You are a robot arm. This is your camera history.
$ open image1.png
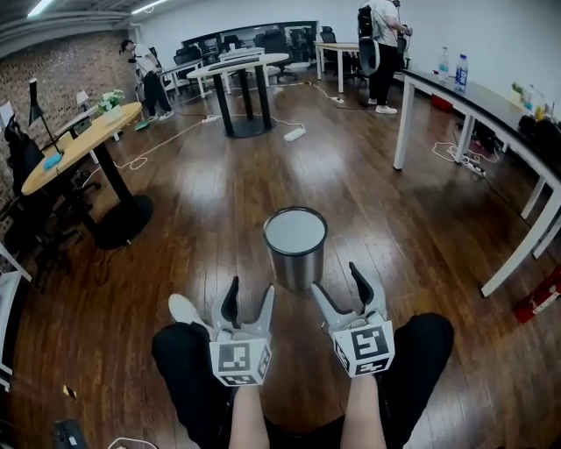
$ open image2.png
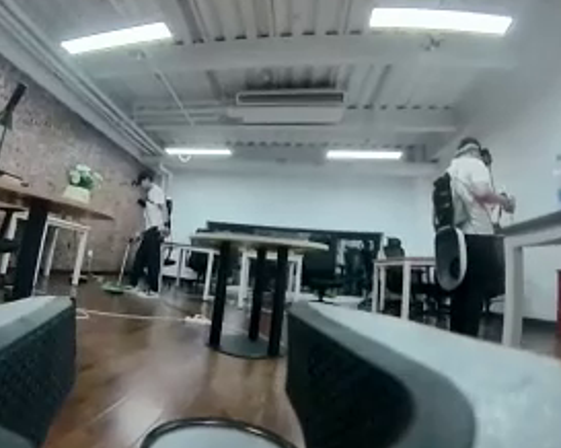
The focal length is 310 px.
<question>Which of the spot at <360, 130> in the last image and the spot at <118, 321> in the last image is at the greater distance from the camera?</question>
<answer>spot at <360, 130> in the last image</answer>
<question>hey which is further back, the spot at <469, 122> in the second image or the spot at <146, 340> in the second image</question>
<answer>spot at <469, 122> in the second image</answer>
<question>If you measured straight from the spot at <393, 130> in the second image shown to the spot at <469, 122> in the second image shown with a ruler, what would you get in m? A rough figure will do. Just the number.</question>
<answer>1.1</answer>
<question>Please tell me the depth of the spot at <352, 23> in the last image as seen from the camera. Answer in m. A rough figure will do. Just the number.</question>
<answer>2.9</answer>
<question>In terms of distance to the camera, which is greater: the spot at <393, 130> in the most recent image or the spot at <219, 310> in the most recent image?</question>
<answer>spot at <393, 130> in the most recent image</answer>
